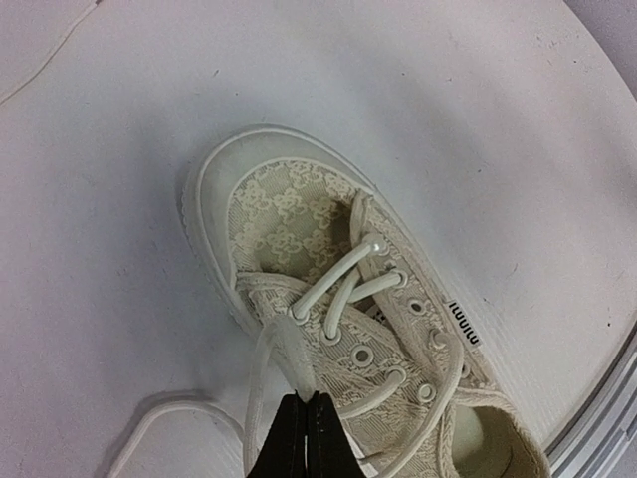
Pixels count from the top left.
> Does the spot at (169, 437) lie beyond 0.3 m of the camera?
No
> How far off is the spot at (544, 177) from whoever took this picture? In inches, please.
Roughly 9.0 in from the viewpoint.
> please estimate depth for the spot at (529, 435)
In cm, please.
Estimated at 11.3 cm.
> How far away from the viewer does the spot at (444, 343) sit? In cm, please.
I'd estimate 12.8 cm.
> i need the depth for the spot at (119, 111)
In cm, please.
Maybe 19.4 cm.
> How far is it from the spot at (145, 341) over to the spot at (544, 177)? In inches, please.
~12.2 in
